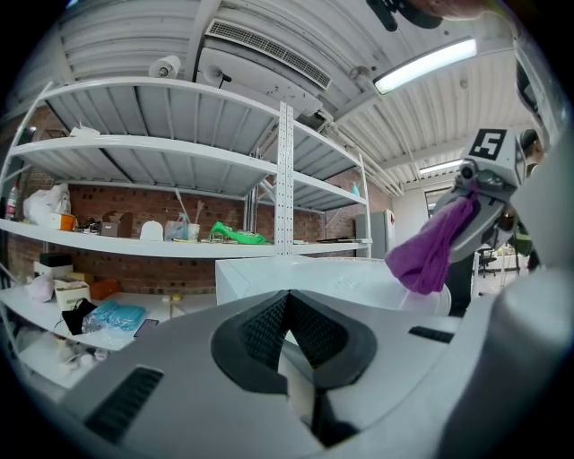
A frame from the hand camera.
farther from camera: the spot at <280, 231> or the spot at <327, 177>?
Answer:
the spot at <327, 177>
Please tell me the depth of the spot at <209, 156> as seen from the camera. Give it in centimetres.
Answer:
approx. 49.7 centimetres
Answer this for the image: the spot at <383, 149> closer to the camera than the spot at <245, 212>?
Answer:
no
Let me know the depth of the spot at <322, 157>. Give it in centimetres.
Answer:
approx. 122.8 centimetres
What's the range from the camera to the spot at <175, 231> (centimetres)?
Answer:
approx. 56.9 centimetres
